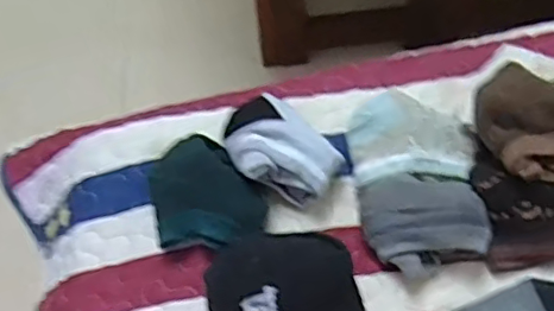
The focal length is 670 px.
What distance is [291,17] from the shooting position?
3.214 feet

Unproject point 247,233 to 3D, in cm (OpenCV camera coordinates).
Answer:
(-1.9, 5.0, 43.7)

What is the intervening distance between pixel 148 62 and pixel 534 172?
2.684 ft

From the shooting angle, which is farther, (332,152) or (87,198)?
(87,198)

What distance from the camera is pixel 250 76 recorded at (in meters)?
1.085

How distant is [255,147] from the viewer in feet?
1.508

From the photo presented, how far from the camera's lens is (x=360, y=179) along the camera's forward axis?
0.471m

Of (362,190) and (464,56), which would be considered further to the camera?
(464,56)

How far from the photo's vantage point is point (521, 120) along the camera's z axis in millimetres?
428

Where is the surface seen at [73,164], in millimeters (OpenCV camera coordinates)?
(-160, 7, 535)

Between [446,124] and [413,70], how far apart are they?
7.5cm

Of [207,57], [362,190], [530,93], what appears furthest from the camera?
[207,57]

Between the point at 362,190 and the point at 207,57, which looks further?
the point at 207,57

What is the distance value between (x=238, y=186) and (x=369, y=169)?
0.306 ft

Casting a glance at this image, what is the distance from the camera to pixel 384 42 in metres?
1.090

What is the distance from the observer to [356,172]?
1.559 ft

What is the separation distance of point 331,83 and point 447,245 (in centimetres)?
16.1

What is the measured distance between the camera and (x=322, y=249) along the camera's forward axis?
42.3 centimetres

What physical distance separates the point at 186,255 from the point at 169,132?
9.6cm

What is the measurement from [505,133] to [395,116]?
8.2 cm

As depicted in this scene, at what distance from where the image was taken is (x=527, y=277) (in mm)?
445

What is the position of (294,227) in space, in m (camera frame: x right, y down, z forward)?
(0.012, 0.050, 0.470)

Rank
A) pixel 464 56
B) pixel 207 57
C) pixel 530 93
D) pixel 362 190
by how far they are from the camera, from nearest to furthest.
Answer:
pixel 530 93 → pixel 362 190 → pixel 464 56 → pixel 207 57
